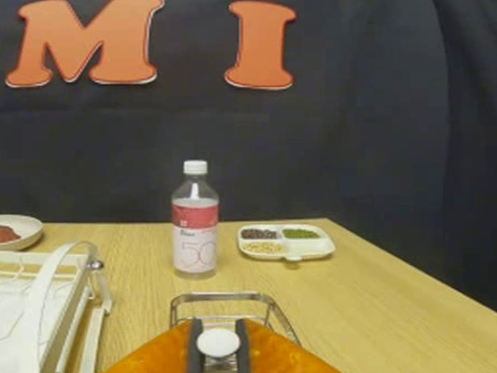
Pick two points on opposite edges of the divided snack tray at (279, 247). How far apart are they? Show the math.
Physical size ≈ 16.1 cm
Edges: (237, 242), (333, 242)
Size in the image = 333 - 237 = 96 px
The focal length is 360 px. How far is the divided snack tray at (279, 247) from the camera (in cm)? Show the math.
Distance = focal length · physical size / size in the image = 360 · 16.1 / 96 = 60.4 cm
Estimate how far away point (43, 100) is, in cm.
67.5
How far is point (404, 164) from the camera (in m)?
0.757
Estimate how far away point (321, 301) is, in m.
0.391
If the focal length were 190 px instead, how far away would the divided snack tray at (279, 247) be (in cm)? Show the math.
Distance = focal length · physical size / size in the image = 190 · 16.1 / 96 = 31.9 cm
